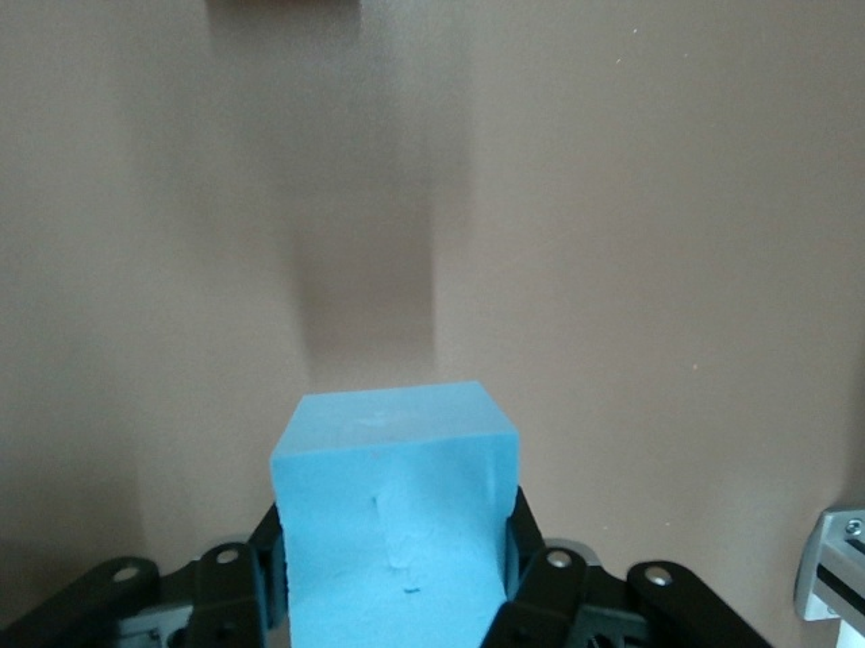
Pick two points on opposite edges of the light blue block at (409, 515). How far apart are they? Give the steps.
Real span ≈ 5.7 cm
Edges: (280, 515), (508, 515)
Span in pixels = 508 - 280 = 228 px
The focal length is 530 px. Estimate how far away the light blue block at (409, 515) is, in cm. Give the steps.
Depth = focal length × real span / span in pixels = 530 × 5.7 / 228 = 13.2 cm
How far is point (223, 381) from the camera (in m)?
0.257
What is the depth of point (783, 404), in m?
0.310
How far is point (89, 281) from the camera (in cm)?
23.6
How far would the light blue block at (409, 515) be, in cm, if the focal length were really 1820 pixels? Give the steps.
Depth = focal length × real span / span in pixels = 1820 × 5.7 / 228 = 45.5 cm
